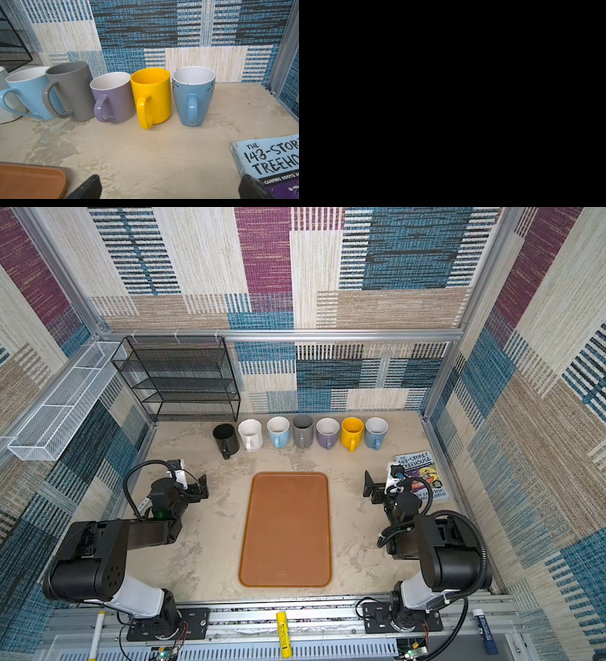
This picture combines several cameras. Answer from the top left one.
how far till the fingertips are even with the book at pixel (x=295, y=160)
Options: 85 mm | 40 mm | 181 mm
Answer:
85 mm
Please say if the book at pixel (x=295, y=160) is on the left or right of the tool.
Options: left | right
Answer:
right
